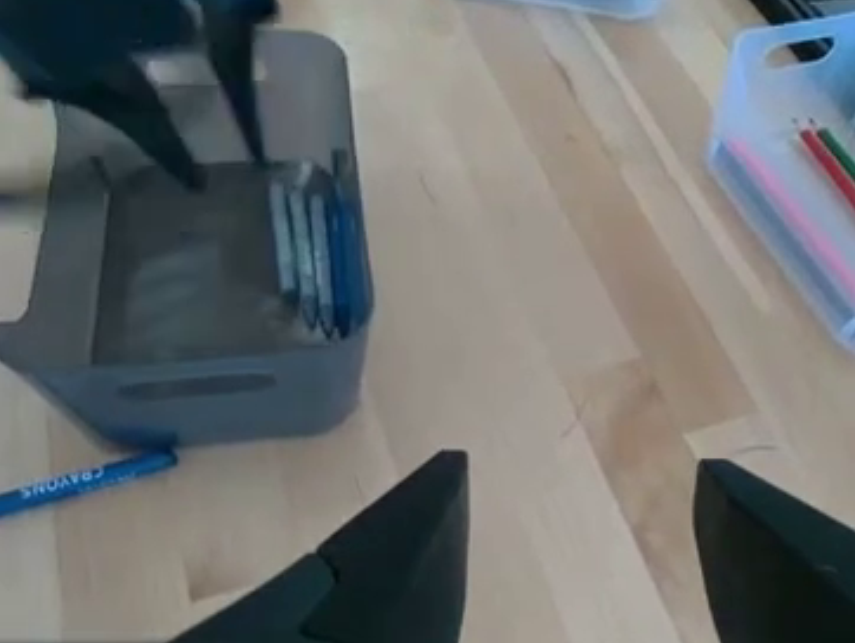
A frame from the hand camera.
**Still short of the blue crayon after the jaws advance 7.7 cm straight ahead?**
Yes.

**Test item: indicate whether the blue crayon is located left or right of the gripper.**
Easy: left.

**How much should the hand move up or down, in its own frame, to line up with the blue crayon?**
11.2 cm down in the wrist view.

